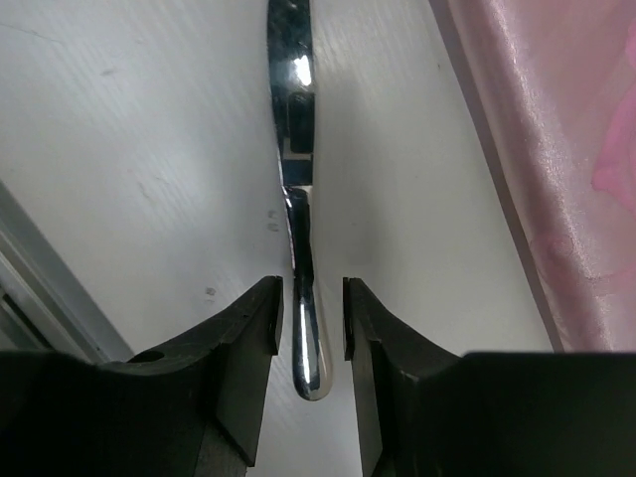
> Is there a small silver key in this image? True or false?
false
